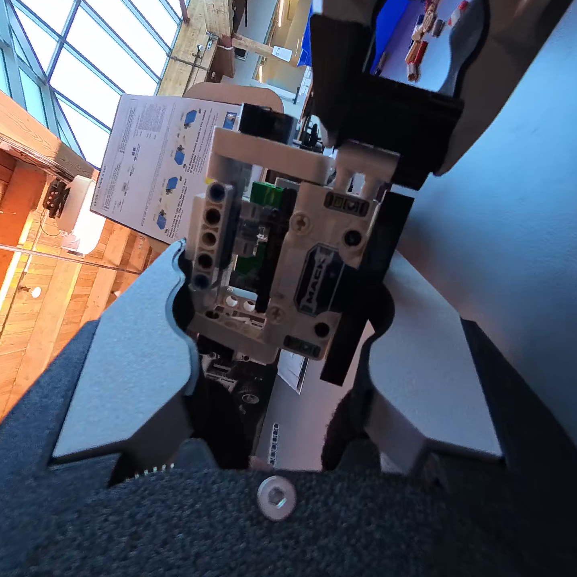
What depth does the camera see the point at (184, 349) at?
I'd estimate 3.2 in.
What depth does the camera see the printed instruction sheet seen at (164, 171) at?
I'd estimate 25.3 in.
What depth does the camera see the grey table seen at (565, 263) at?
I'd estimate 3.5 in.
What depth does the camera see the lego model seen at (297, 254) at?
I'd estimate 4.0 in.
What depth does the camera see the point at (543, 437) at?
I'd estimate 2.5 in.
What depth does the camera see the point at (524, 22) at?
I'd estimate 3.2 in.
